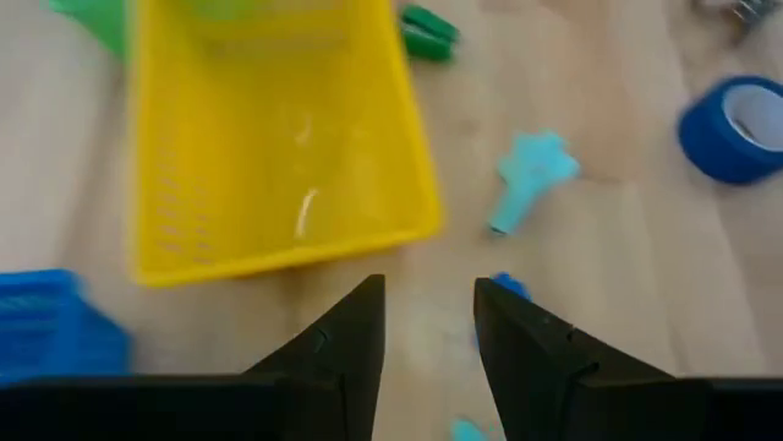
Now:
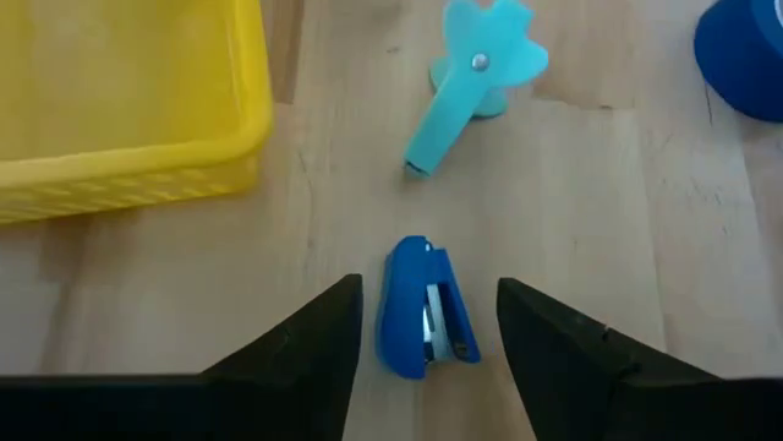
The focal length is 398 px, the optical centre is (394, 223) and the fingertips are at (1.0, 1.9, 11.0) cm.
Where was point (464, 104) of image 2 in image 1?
[527, 194]
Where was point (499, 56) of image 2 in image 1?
[548, 167]
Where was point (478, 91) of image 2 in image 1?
[537, 187]
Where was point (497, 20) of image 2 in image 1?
[545, 147]
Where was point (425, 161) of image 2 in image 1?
[505, 226]
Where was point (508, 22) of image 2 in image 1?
[551, 148]
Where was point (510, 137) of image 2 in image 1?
[557, 206]
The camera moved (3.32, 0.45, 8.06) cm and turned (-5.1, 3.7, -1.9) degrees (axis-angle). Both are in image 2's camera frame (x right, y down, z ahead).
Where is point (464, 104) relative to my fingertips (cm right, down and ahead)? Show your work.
In image 1: (527, 194)
Lens distortion: small
Without the rotation = (527, 194) rotated by (5.1, -3.7, 1.9) degrees = (502, 163)
Disparity in y = 163 - 104 = 59 px
Pixels from centre = 163 - 223 = -60 px
Depth = (focal length * move down - pixels from centre * move ahead) / disparity = (398 * 0.45 - (-60) * 8.06) / 59 = (179.1 - (-483.6)) / 59 = 662.7 / 59 = 11.2 cm
Right of the camera = (x - centre x) * depth / focal length = (464 - 394) * 11.2 / 398 = 2.0 cm
Down from the camera = (y - centre y) * depth / focal length = (104 - 223) * 11.2 / 398 = -3.3 cm
Offset = (right, down, depth) - fingertips = (2.0, -3.3, 11.2) - (1.0, 1.9, 11.0) = (1.0, -5.2, 0.2) cm
Would closing now pinch that exact spot? no
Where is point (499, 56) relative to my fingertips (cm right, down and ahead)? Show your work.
In image 1: (548, 167)
Lens distortion: small
Without the rotation = (548, 167) rotated by (5.1, -3.7, 1.9) degrees = (524, 137)
Disparity in y = 137 - 56 = 81 px
Pixels from centre = 137 - 223 = -86 px
Depth = (focal length * move down - pixels from centre * move ahead) / disparity = (398 * 0.45 - (-86) * 8.06) / 81 = (179.1 - (-693.16)) / 81 = 872.26 / 81 = 10.8 cm
Right of the camera = (x - centre x) * depth / focal length = (499 - 394) * 10.8 / 398 = 2.8 cm
Down from the camera = (y - centre y) * depth / focal length = (56 - 223) * 10.8 / 398 = -4.5 cm
Offset = (right, down, depth) - fingertips = (2.8, -4.5, 10.8) - (1.0, 1.9, 11.0) = (1.8, -6.4, -0.2) cm
Would closing now pinch that exact spot? no
